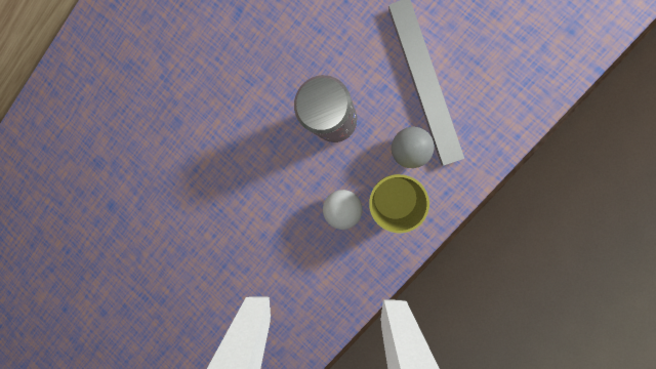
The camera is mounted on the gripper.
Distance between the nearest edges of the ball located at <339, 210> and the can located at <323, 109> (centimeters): 7.0 cm
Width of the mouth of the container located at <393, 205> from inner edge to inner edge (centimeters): 6.5 cm
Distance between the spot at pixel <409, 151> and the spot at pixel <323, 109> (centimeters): 12.9 cm
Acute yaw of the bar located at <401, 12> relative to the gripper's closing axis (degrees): 70 deg
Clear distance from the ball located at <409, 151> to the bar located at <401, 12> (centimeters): 0.8 cm
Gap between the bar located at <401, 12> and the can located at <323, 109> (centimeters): 9.1 cm
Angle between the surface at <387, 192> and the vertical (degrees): 90 deg
